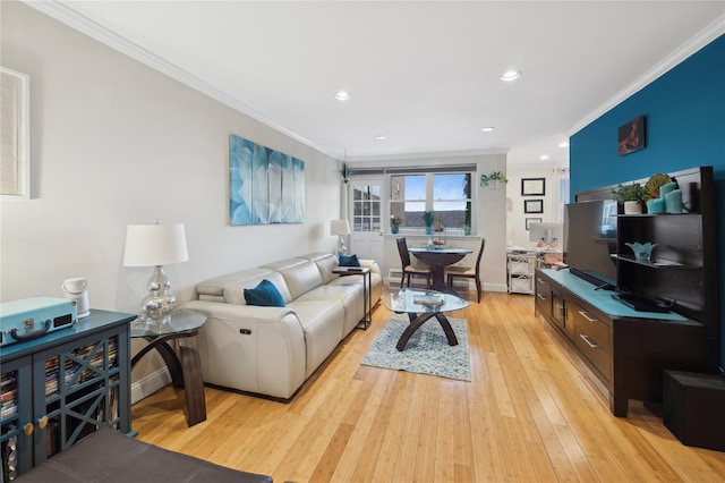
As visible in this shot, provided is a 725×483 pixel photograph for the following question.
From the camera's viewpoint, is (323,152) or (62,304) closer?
(62,304)

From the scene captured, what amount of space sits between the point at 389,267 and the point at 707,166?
4.69 metres

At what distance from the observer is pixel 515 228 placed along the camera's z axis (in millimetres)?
7289

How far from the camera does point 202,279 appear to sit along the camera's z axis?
288 centimetres

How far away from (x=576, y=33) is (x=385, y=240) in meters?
4.57

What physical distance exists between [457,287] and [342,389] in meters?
3.88

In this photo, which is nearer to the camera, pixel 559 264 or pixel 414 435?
pixel 414 435

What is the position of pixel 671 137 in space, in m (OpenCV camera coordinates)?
(2.41, -0.81, 2.49)

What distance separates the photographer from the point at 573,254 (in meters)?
3.46

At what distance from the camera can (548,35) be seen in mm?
2115

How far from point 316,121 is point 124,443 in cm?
356

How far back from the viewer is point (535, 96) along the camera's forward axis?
318 cm

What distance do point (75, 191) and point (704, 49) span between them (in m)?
4.17

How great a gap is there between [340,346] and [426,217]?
351 cm

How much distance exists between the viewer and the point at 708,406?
5.96 ft

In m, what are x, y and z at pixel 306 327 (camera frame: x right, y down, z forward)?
(-0.45, 0.69, 2.58)

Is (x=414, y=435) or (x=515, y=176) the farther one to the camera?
(x=515, y=176)

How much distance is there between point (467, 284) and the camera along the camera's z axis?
5918 millimetres

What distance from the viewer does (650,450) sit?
1.83 metres

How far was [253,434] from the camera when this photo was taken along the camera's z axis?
6.50ft

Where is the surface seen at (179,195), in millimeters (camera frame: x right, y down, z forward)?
(-1504, -377, 2623)

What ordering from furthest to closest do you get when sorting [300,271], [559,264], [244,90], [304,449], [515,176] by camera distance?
[515,176] > [559,264] > [300,271] > [244,90] > [304,449]

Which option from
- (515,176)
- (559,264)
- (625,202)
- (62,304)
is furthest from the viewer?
(515,176)
